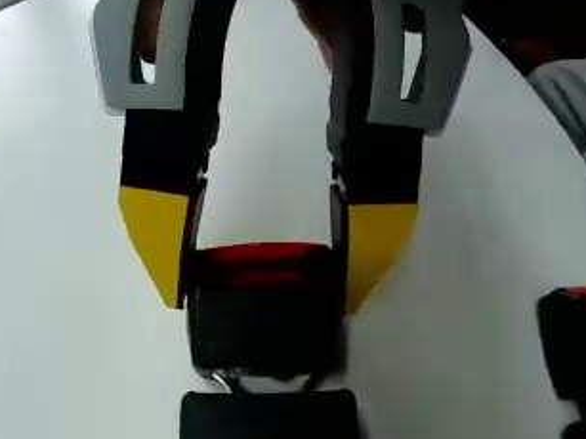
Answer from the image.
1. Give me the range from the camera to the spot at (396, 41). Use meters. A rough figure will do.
approximately 0.10 m
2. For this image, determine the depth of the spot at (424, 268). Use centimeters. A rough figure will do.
approximately 16 cm
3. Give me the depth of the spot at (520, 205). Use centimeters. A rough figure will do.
approximately 19 cm
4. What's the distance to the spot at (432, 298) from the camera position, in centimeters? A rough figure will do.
approximately 15 cm
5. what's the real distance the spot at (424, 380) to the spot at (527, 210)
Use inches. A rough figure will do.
approximately 5 in
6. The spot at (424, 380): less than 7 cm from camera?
no
